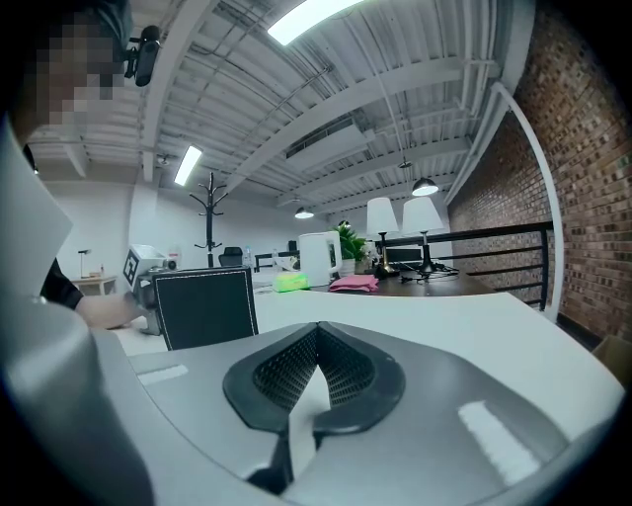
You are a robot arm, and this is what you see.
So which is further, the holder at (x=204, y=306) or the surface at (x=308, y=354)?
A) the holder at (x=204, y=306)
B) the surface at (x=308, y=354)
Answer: A
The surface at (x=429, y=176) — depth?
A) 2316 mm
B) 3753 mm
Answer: B
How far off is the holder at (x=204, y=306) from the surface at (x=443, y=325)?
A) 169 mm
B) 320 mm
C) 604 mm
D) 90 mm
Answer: B
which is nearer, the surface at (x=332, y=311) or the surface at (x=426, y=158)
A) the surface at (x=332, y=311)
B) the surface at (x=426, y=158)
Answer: A
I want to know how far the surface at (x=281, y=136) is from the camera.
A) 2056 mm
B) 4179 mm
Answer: A
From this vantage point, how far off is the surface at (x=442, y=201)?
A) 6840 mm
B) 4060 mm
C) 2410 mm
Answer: B
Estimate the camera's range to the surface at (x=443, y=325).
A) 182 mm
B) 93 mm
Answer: A
